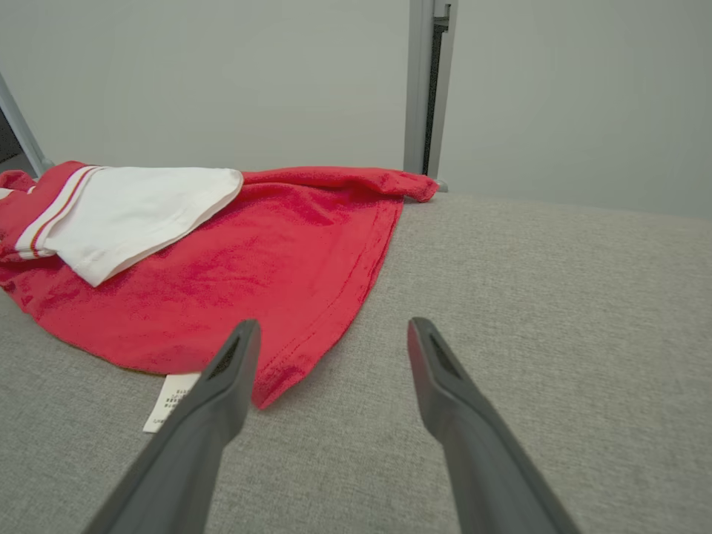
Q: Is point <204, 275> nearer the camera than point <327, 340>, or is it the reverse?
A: Point <327, 340>
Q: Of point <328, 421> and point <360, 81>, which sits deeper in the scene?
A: Point <360, 81>
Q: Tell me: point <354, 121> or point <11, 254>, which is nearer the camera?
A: Point <11, 254>
